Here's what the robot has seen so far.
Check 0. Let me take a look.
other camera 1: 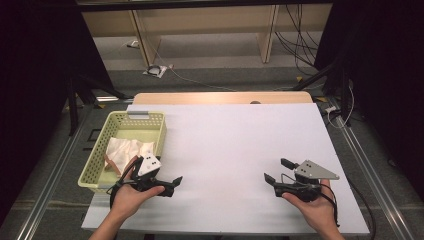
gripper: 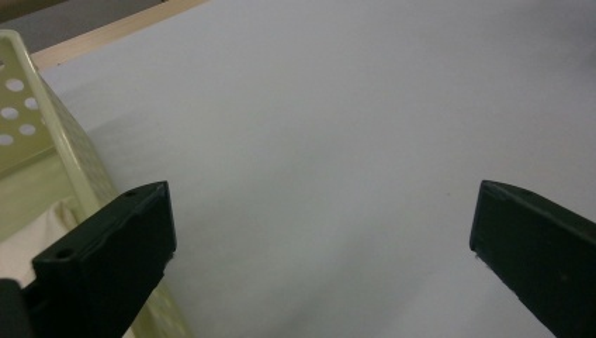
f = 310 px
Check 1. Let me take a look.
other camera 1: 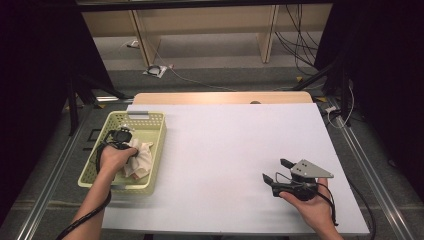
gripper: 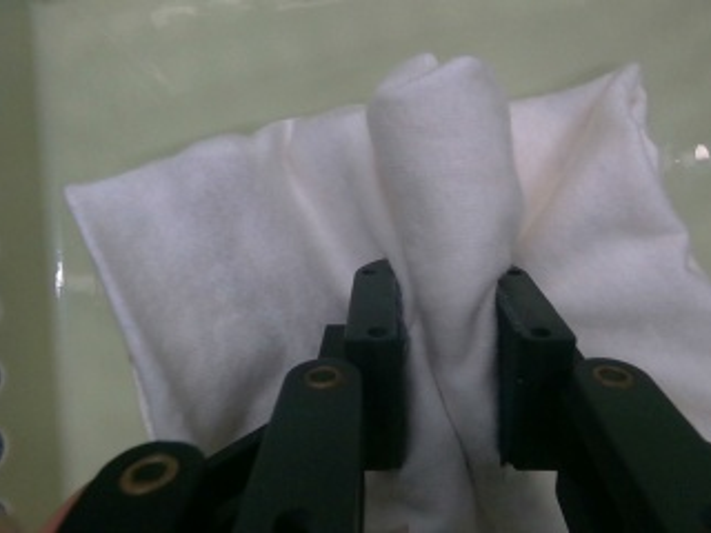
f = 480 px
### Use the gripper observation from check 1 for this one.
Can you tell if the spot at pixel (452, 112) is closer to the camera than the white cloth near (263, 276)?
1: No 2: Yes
2: Yes

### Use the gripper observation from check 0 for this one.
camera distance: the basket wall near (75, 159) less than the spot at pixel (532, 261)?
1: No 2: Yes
1: No

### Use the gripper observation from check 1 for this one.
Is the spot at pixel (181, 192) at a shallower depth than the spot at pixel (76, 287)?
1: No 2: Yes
2: Yes

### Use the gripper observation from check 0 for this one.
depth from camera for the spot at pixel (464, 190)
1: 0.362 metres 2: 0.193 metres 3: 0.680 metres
2: 0.193 metres

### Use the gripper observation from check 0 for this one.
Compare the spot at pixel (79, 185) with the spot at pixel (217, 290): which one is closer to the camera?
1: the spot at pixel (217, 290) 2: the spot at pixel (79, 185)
2: the spot at pixel (79, 185)

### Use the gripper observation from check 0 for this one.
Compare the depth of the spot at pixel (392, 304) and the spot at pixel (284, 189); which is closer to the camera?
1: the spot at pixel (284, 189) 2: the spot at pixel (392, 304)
2: the spot at pixel (392, 304)

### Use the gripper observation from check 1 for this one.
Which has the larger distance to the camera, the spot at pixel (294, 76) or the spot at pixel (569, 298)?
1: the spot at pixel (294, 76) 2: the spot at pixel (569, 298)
1: the spot at pixel (294, 76)

